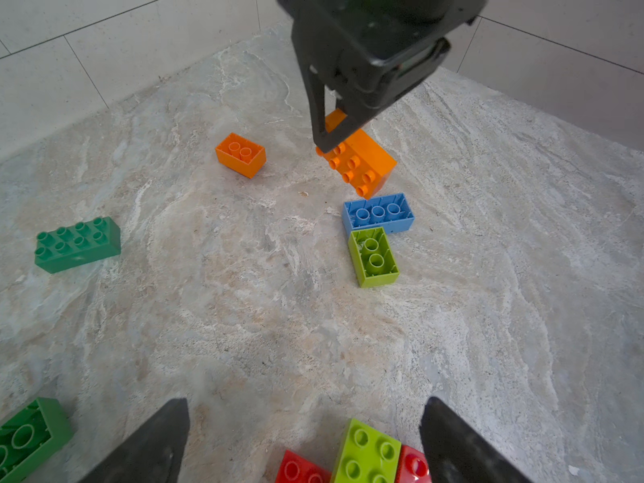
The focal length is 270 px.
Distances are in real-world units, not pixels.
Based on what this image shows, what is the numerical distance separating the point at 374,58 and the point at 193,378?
0.746ft

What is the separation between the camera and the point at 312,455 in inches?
7.17

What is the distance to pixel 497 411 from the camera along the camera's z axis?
204 mm

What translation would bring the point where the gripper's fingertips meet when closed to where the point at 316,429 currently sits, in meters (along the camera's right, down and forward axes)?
(0.002, 0.073, 0.097)

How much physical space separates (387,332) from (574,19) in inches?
17.78

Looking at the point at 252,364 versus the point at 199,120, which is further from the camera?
the point at 199,120

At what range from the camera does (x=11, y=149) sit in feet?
1.041

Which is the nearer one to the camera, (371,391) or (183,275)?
(371,391)

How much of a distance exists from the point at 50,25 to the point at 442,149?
48.7 cm

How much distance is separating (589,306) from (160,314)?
0.379 m

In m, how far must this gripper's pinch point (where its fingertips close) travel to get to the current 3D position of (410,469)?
0.106

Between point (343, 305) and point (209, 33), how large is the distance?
477 millimetres

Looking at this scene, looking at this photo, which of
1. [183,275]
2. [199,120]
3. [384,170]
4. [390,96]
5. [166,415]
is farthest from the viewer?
[199,120]

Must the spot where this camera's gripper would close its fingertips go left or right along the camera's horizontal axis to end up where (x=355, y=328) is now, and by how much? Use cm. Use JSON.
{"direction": "right", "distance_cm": 3.4}

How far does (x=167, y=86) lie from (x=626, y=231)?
586mm

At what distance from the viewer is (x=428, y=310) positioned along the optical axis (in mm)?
240

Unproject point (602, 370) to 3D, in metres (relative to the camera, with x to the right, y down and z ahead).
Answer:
(0.223, 0.096, 0.226)

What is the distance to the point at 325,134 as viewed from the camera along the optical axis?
0.189 m

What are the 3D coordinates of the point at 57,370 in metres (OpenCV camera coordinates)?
(-0.209, 0.095, 0.197)

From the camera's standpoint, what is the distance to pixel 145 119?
0.354 meters

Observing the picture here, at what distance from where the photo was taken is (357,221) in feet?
0.871

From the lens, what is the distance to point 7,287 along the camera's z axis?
227 mm

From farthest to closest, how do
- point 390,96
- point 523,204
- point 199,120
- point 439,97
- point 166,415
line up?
point 439,97, point 199,120, point 523,204, point 390,96, point 166,415

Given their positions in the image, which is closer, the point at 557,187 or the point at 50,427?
the point at 50,427

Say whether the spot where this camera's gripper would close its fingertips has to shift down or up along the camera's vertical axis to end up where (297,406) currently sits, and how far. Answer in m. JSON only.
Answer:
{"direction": "down", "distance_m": 0.061}

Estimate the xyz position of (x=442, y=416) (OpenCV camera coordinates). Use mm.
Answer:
(36, 49, 82)

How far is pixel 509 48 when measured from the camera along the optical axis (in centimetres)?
42.7
